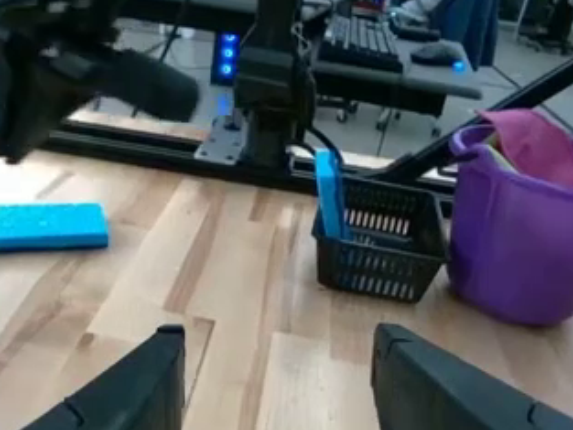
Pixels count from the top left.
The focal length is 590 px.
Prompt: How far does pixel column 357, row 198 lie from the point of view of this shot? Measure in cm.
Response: 63.6 cm

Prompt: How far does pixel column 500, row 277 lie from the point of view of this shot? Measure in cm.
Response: 49.1 cm

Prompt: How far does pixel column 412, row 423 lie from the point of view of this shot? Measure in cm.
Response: 8.9 cm

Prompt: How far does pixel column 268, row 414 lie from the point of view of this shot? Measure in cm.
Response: 36.6 cm

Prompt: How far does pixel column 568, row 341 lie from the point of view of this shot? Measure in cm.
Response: 50.1 cm

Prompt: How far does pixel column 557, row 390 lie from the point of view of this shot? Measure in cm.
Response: 43.9 cm

